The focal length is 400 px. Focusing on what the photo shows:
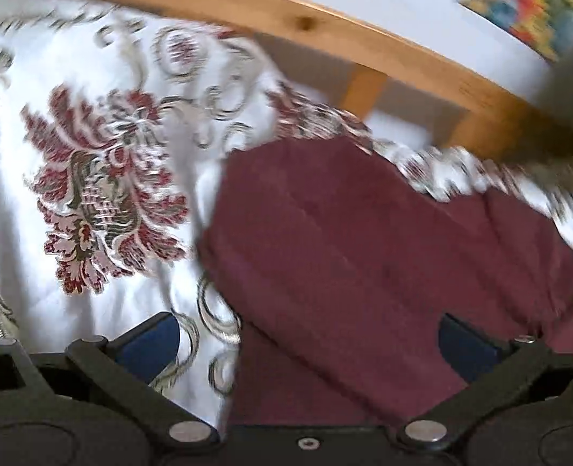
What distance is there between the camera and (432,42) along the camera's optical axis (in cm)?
52.2

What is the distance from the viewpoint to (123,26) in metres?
0.333

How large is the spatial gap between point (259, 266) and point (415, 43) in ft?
1.228

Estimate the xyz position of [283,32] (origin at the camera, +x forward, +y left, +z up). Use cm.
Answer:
(44.4, 0.7, 23.9)

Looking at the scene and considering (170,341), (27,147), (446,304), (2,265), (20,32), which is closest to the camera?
(170,341)

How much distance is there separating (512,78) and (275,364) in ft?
1.945

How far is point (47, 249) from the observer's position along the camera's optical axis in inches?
8.58

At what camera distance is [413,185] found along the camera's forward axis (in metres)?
0.475

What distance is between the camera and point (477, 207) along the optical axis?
483 millimetres

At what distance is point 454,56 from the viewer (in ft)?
1.760

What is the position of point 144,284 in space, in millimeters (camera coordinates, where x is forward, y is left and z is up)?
(275, 102, -37)

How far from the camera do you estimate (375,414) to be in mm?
274

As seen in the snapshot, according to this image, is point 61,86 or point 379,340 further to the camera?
point 379,340

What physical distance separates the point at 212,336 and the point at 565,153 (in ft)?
2.176

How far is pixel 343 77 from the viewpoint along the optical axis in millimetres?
498

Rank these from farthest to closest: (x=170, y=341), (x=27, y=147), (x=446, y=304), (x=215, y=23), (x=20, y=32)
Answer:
1. (x=215, y=23)
2. (x=446, y=304)
3. (x=20, y=32)
4. (x=27, y=147)
5. (x=170, y=341)

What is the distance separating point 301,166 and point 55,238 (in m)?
0.272

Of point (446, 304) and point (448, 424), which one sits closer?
point (448, 424)

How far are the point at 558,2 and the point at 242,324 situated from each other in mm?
685

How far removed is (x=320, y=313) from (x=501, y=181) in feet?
1.236

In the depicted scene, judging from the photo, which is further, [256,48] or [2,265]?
[256,48]

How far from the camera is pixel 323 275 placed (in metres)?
0.340

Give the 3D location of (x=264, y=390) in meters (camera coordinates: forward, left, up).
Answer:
(0.262, 0.016, -0.107)
